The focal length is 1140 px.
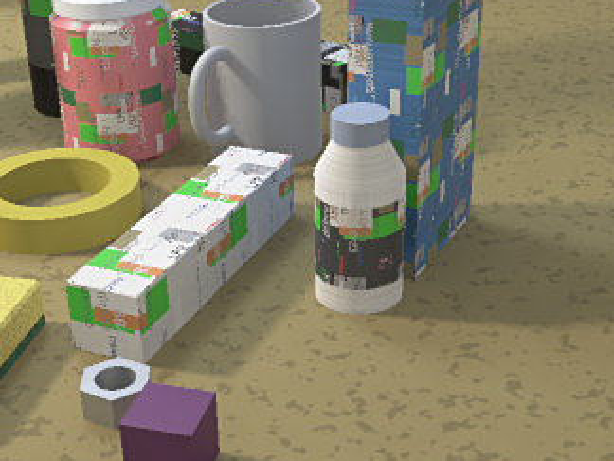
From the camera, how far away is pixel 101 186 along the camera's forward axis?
76.3 centimetres

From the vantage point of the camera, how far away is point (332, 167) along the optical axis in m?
0.597

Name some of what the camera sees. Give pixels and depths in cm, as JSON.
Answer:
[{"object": "jar", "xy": [116, 63], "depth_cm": 76.8}, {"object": "box", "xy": [179, 255], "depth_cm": 60.0}]

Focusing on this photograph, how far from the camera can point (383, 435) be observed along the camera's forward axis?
1.734 ft

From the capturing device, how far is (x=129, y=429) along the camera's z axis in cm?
48.1

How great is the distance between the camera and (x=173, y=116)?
2.679 feet

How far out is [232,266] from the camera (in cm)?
66.0
